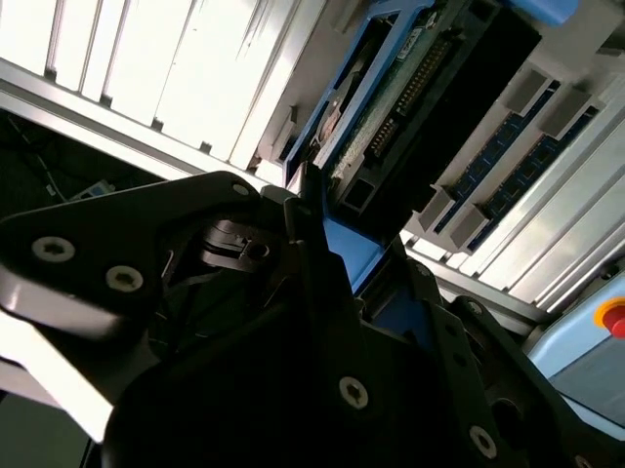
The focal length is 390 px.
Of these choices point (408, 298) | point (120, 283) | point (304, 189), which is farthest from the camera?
point (304, 189)

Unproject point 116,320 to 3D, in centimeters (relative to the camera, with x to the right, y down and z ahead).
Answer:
(-3.2, 1.4, 6.3)

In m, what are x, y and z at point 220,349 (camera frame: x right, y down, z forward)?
(-0.017, 0.021, 0.070)

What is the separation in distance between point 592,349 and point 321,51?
0.39 m

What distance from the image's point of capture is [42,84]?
28.1 centimetres

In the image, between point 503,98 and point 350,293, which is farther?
point 503,98

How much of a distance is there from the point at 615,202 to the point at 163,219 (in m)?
0.40

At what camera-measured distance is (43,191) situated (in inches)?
48.23

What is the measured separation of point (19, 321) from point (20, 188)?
145.9cm

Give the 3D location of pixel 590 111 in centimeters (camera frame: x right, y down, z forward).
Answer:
(20.0, -8.6, 27.3)

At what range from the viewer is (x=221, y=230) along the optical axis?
10.4 cm

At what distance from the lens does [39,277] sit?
6.1 centimetres

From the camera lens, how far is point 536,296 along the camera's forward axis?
39.5cm

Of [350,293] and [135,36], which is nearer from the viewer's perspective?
[350,293]

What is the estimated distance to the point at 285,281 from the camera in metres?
0.10

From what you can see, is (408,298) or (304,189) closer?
(408,298)

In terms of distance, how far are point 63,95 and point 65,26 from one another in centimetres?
4.7

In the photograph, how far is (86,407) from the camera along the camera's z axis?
0.06 m

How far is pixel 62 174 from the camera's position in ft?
3.94

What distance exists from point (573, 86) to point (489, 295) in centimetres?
20.7

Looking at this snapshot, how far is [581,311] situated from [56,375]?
0.43 metres

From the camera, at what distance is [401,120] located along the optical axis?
0.394 ft

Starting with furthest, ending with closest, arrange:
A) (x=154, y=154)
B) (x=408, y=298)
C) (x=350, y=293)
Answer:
(x=154, y=154)
(x=408, y=298)
(x=350, y=293)
